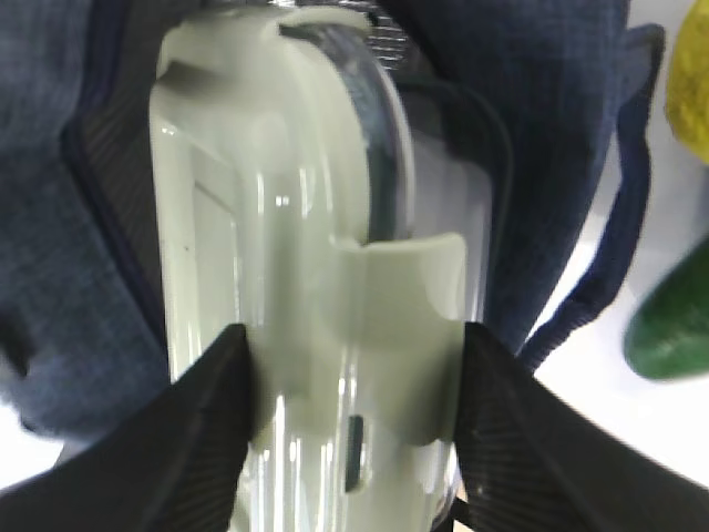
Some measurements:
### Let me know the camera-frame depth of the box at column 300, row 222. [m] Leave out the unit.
0.094

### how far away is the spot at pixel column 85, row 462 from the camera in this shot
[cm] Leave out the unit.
7.0

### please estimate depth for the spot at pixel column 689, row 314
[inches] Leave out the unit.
7.5

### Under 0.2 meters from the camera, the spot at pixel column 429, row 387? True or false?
true

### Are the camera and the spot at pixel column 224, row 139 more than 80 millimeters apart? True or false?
true

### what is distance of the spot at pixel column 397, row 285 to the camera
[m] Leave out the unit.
0.091

